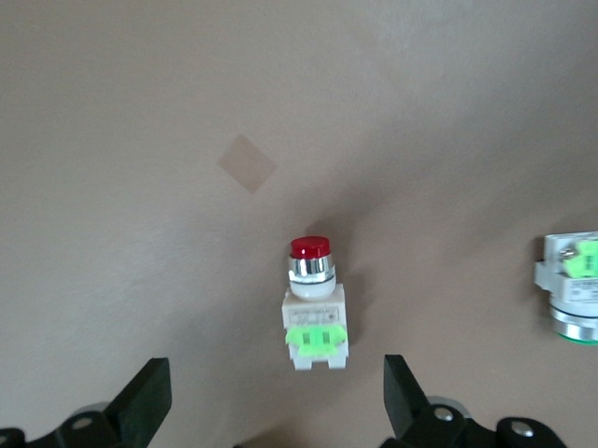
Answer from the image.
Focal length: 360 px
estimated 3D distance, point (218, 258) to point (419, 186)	132 millimetres.
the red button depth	212 millimetres.
